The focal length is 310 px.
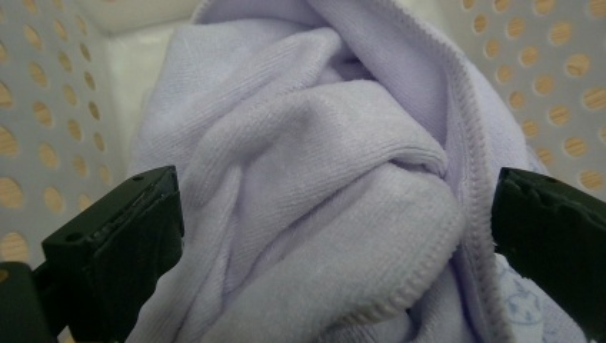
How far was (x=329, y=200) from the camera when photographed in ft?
0.289

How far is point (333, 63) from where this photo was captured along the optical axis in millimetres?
122

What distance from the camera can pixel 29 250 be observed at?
0.083 m

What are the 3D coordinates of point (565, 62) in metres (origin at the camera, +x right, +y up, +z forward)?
(0.109, 0.045, 0.128)

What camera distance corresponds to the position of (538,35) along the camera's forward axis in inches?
5.32

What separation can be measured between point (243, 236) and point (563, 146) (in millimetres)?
143

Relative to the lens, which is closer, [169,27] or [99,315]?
[99,315]

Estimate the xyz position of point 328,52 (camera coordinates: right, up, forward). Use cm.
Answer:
(0.9, 4.5, 11.7)

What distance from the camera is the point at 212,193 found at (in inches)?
4.06

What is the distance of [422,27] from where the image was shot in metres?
0.106

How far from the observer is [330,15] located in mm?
121

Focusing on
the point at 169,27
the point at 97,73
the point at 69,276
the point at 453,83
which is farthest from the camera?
the point at 169,27

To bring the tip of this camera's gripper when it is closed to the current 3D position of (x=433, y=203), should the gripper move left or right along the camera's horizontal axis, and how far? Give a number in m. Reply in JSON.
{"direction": "right", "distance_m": 0.024}

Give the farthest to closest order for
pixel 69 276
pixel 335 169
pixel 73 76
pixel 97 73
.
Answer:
pixel 97 73, pixel 73 76, pixel 335 169, pixel 69 276

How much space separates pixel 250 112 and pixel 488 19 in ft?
0.453

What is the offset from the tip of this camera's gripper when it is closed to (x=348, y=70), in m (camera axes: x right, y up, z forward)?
(0.009, 0.049, 0.013)

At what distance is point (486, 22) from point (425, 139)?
10.7 cm

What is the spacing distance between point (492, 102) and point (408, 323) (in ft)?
0.264

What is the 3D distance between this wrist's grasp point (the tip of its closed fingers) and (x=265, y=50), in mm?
57

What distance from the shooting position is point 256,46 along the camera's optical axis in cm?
12.5

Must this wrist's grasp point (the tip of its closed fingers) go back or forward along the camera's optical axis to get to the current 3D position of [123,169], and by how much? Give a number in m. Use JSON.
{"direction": "forward", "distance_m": 0.034}

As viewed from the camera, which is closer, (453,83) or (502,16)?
(453,83)

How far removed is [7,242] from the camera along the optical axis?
0.078m

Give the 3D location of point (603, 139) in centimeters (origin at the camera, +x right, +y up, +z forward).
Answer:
(11.8, 1.3, 12.1)

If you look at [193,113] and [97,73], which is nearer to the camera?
[193,113]

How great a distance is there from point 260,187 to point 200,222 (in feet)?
0.079

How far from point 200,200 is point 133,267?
39 millimetres
